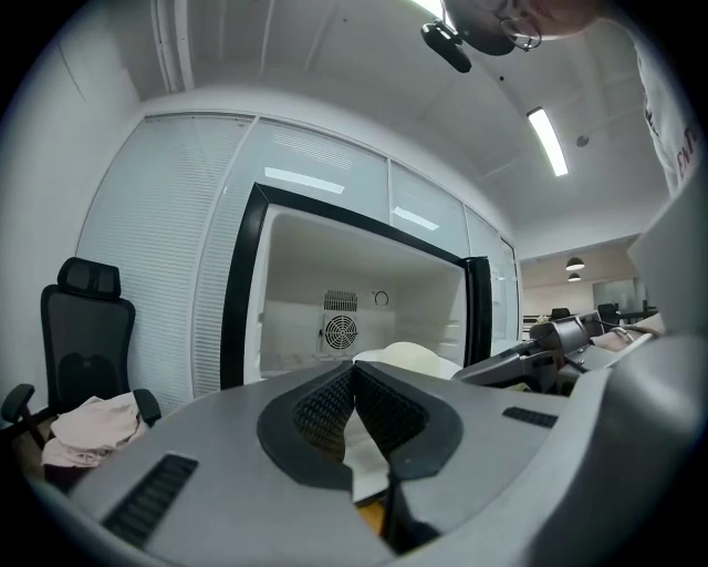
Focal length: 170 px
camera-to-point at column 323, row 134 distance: 102.5 centimeters
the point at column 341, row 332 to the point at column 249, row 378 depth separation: 25.1 centimeters
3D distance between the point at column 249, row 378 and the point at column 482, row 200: 297.2 centimeters
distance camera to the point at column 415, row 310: 40.7 centimeters
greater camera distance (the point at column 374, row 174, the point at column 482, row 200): the point at column 482, row 200
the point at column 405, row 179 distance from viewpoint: 127.4 centimeters
